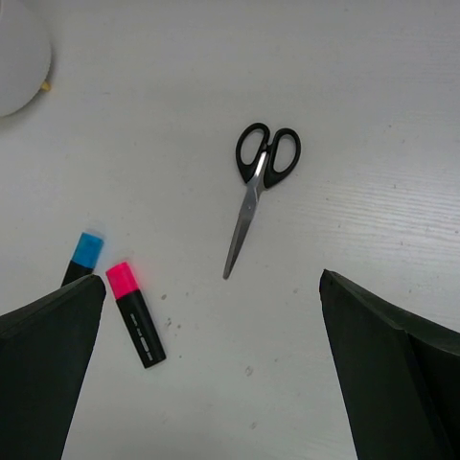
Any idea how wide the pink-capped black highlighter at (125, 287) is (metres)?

Looks like 0.026 metres.

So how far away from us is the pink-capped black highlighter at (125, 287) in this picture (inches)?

Approximately 14.7 inches.

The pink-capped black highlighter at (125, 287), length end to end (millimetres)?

Around 103 millimetres long.

